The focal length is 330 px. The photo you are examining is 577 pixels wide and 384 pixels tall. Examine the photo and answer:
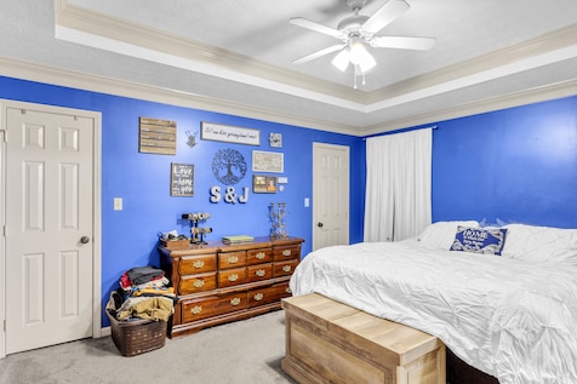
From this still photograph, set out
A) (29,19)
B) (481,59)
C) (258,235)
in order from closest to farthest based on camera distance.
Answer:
(29,19), (481,59), (258,235)

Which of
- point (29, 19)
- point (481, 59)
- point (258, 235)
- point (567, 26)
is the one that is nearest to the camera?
point (29, 19)

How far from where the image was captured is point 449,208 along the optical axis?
414 centimetres

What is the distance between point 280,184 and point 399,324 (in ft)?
8.70

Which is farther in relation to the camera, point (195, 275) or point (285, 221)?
point (285, 221)

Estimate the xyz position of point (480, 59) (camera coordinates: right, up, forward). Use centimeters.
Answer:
(183, 126, 316)

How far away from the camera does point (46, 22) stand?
83.7 inches

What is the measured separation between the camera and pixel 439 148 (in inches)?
167

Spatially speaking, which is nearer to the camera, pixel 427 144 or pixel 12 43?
pixel 12 43

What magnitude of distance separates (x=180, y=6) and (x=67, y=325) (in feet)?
9.29

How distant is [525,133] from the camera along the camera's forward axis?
3.51m

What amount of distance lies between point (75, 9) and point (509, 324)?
3340mm

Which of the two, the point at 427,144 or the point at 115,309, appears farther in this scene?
the point at 427,144

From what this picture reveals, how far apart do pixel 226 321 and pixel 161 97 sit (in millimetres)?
2416

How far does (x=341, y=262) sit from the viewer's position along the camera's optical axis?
2.70 m

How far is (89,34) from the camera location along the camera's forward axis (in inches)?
95.4

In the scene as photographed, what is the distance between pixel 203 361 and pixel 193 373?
0.59ft

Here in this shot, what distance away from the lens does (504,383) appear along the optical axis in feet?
5.41

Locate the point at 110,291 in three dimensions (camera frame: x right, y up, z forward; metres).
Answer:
(-1.71, -0.96, 3.12)

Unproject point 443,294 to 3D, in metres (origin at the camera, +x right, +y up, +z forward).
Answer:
(0.93, -0.62, 1.96)

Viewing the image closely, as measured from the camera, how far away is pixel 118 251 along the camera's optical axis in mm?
3162

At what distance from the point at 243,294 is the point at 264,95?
7.15ft

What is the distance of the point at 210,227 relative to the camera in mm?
3767
